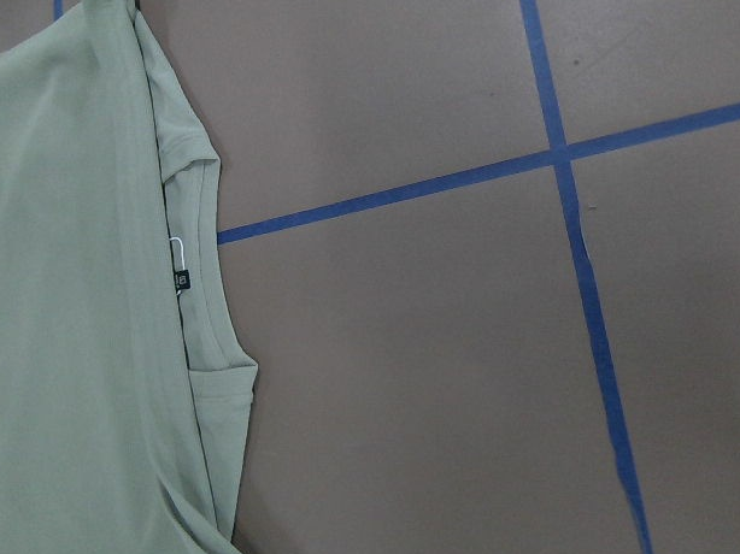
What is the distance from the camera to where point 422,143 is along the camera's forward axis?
379mm

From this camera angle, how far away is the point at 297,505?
14.60 inches

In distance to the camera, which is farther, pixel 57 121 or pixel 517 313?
pixel 57 121

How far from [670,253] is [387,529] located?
239 mm

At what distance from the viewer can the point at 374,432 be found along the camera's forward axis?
0.361m

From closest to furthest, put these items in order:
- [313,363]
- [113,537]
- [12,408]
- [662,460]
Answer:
[662,460]
[313,363]
[113,537]
[12,408]

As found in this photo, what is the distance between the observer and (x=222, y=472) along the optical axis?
1.277 ft

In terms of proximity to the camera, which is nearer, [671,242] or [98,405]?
[671,242]

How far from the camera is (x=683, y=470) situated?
306 millimetres

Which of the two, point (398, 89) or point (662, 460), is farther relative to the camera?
point (398, 89)

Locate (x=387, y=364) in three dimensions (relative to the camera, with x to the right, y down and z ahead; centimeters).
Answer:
(1.1, 5.7, 36.5)

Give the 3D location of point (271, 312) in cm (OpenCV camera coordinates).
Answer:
(-7.0, 2.5, 39.6)

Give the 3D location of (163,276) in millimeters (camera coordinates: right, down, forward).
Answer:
(-159, 0, 428)

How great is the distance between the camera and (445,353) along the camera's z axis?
0.355 metres

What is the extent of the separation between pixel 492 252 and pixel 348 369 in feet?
0.399

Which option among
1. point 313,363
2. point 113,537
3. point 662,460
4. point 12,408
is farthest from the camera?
point 12,408

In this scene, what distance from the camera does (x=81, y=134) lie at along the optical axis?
476mm

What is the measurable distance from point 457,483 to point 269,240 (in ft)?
0.687

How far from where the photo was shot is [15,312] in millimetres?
471

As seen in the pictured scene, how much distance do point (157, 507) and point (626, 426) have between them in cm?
32.3

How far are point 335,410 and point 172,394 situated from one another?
0.128m

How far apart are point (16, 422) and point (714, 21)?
57.9cm

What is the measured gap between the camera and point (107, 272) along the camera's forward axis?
0.446 metres
